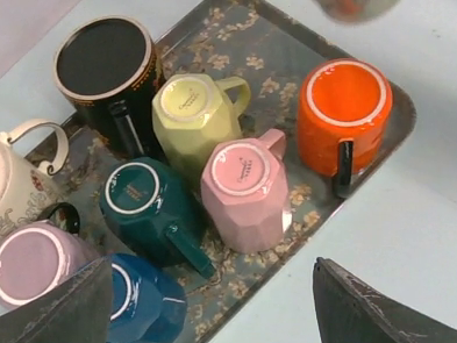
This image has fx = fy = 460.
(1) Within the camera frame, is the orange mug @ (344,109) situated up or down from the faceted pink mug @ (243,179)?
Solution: up
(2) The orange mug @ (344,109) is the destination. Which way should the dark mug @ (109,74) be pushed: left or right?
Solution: right
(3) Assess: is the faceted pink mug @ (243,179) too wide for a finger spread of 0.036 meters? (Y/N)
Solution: Y
